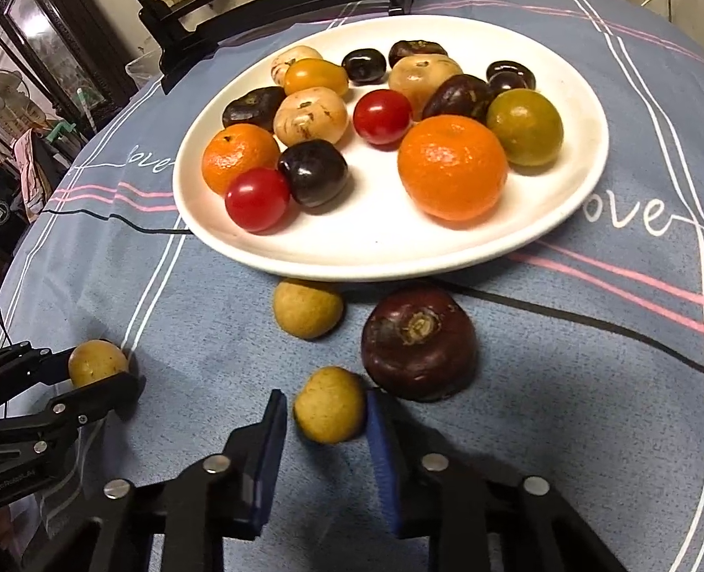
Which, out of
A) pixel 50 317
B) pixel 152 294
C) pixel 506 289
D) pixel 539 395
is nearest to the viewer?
pixel 539 395

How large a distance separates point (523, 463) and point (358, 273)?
87 millimetres

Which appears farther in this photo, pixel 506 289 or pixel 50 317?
pixel 50 317

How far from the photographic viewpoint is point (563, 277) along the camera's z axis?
0.119m

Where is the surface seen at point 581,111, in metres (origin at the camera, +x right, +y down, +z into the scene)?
(0.124, -0.096, 0.134)

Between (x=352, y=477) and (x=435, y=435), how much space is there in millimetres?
34

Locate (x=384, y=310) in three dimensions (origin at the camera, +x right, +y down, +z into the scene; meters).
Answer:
(0.012, 0.009, 0.123)

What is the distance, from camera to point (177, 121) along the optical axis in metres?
0.301

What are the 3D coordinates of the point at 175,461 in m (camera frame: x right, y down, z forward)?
(-0.083, 0.083, 0.130)

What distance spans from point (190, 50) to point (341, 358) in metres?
0.542

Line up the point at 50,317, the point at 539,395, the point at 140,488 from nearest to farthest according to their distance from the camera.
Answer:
the point at 140,488 < the point at 539,395 < the point at 50,317

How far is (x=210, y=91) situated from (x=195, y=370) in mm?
319

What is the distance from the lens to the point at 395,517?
6.2 centimetres

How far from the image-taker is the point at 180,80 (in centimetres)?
39.4

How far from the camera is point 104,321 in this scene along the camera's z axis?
18.9 cm

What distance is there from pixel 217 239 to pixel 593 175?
0.525 ft

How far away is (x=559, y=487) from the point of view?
85 millimetres

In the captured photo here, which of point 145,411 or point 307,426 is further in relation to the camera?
point 145,411

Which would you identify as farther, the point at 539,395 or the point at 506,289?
the point at 506,289

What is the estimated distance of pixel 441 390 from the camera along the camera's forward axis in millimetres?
105

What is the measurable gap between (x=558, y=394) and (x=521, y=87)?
15.4cm

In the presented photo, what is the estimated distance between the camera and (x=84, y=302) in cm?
19.6

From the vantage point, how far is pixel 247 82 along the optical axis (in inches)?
8.99
